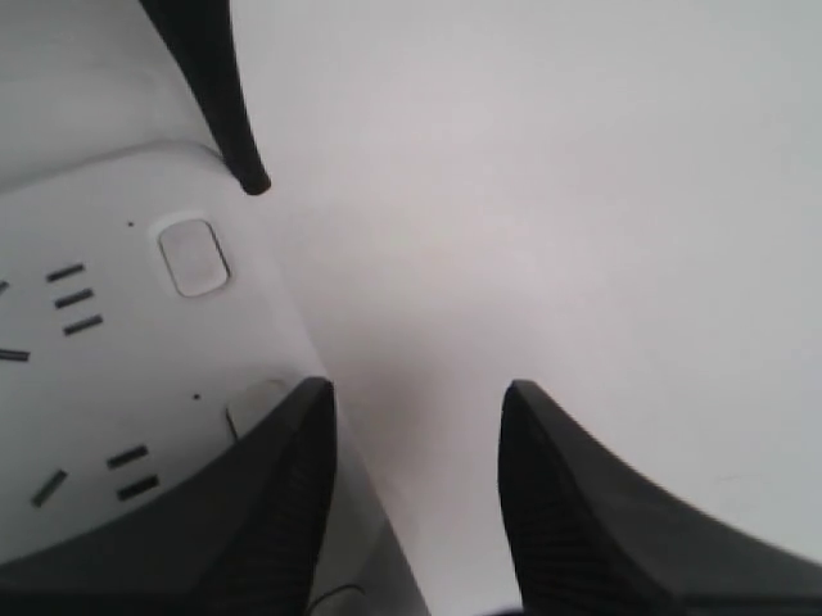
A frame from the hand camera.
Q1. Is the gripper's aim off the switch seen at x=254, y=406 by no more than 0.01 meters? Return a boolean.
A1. False

